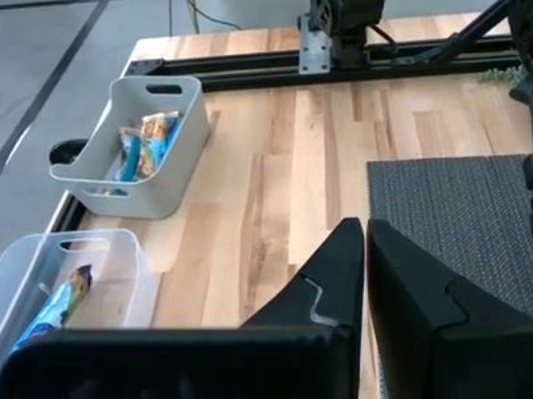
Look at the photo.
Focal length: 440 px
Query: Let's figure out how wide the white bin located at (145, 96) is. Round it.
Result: 0.22 metres
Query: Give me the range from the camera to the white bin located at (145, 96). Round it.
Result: 0.64 metres
